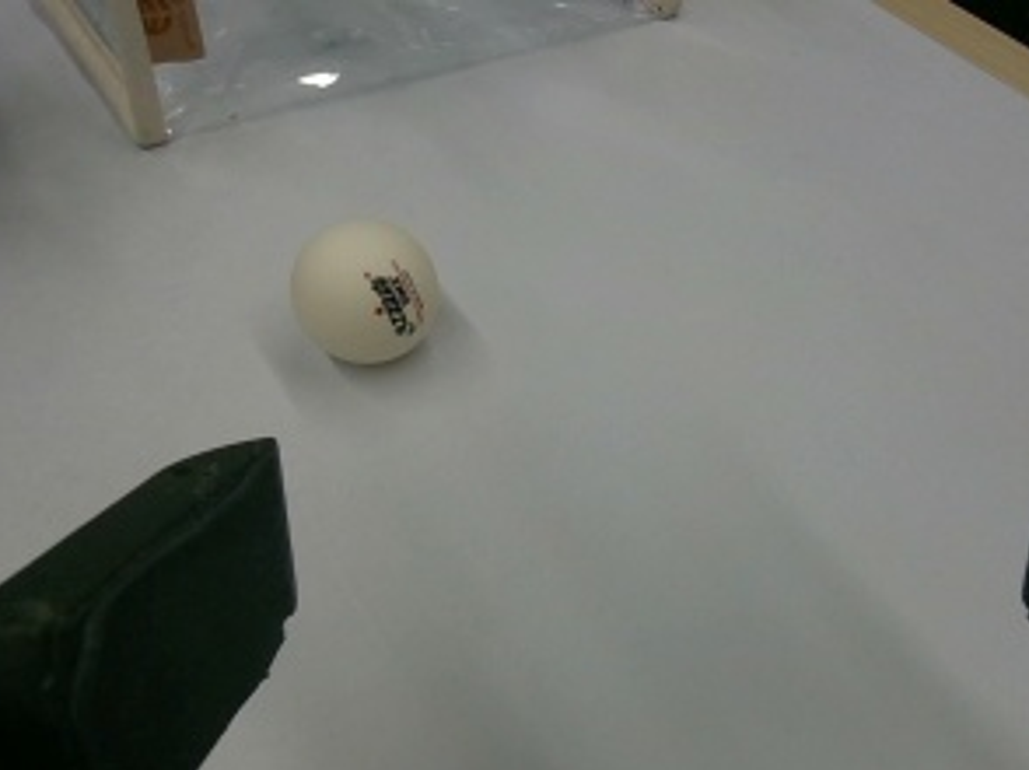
Is the ping-pong ball's width bigger than 0.019 m? Write 1 for yes and 0 for no.
1

What is the depth value of the ping-pong ball?
0.194 m

